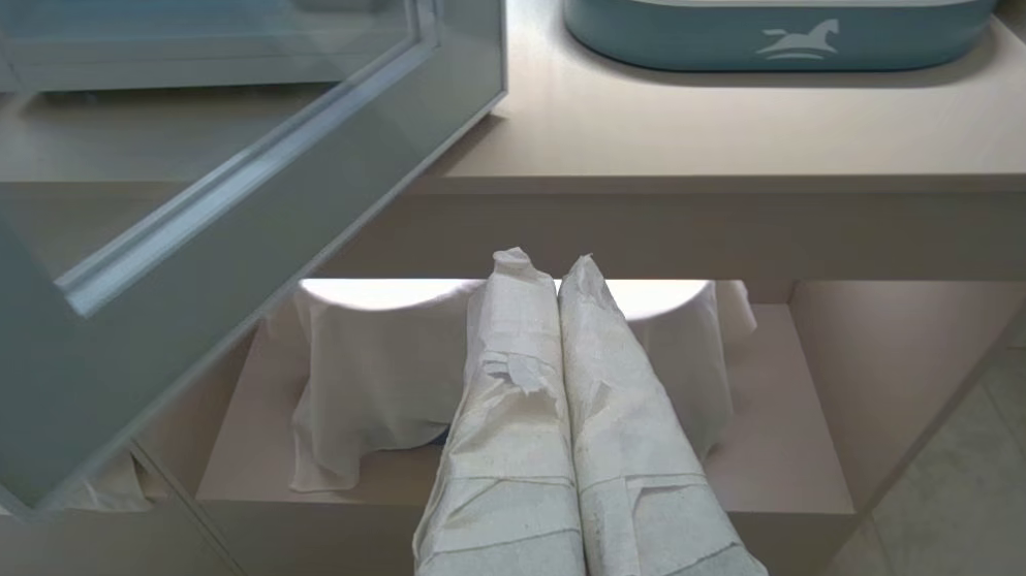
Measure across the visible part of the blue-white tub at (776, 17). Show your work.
Real span ≈ 31.6 cm
Edge pixels: (565, 17), (990, 17)
Span in pixels = 990 − 565 = 425 px
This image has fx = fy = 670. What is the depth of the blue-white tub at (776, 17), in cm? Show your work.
Depth = focal length × real span ÷ span in pixels = 670 × 31.6 ÷ 425 = 49.8 cm
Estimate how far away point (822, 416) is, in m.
0.89
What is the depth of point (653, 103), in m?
0.49
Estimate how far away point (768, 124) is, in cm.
47.1
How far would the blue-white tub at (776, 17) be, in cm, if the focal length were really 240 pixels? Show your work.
Depth = focal length × real span ÷ span in pixels = 240 × 31.6 ÷ 425 = 17.8 cm
